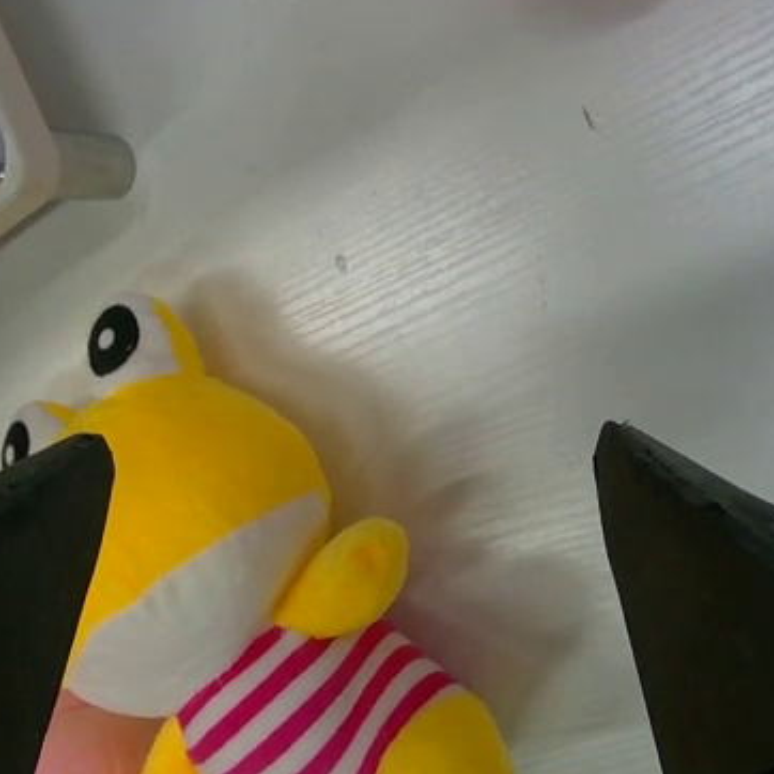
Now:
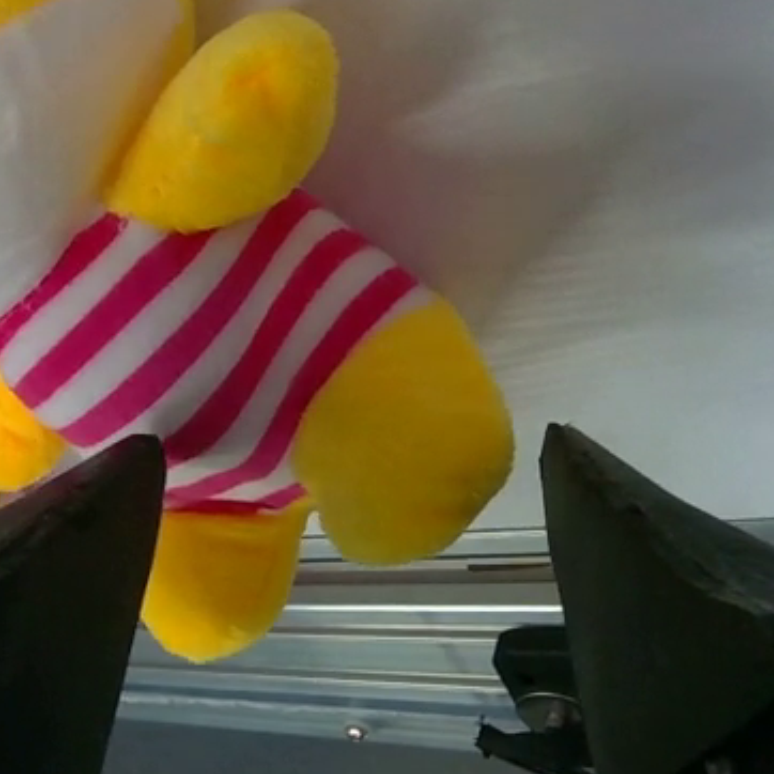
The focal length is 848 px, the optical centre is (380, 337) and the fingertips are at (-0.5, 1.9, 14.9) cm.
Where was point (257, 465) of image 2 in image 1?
out of view
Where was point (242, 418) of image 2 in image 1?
[337, 769]
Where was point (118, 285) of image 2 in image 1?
[275, 670]
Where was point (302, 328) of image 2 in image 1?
[380, 705]
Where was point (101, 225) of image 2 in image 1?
[270, 633]
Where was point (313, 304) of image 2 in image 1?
[388, 689]
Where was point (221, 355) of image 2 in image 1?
[329, 722]
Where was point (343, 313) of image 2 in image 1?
[406, 695]
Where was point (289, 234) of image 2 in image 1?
[377, 644]
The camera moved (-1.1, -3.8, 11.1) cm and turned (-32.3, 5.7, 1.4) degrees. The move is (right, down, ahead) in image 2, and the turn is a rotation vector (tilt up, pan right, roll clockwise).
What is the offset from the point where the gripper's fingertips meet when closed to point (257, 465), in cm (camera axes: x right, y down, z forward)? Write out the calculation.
In image 1: out of view, so can't triangulate
Depth ≈ 15.5 cm
Right of the camera = (x - centre x) * depth / focal length = (257 - 380) * 15.5 / 848 = -2.2 cm
Down from the camera = (y - centre y) * depth / focal length = (465 - 337) * 15.5 / 848 = 2.3 cm
From the fingertips = (right, down, depth) - fingertips = (-2.2, 2.3, 15.5) - (-0.5, 1.9, 14.9) = (-1.7, 0.4, 0.6) cm
Is that point where the fingertips would close? yes
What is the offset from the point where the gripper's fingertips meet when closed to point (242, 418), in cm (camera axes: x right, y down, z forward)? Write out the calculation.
In image 1: (337, 769)
Lens distortion: small
Without the rotation = (337, 769) rotated by (32.3, -5.7, -1.4) degrees = (263, 261)
Disparity in y = 261 - 418 = -157 px
Pixels from centre = 261 - 337 = -76 px
Depth = (focal length * move down - pixels from centre * move ahead) / disparity = (848 * (-3.8) - (-76) * 11.1) / (-157) = (-3222.4 - (-843.6)) / (-157) = -2378.8 / (-157) = 15.2 cm
Right of the camera = (x - centre x) * depth / focal length = (242 - 380) * 15.2 / 848 = -2.5 cm
Down from the camera = (y - centre y) * depth / focal length = (418 - 337) * 15.2 / 848 = 1.5 cm
From the fingertips = (right, down, depth) - fingertips = (-2.5, 1.5, 15.2) - (-0.5, 1.9, 14.9) = (-2.0, -0.4, 0.3) cm
Is that point where the fingertips would close? maybe
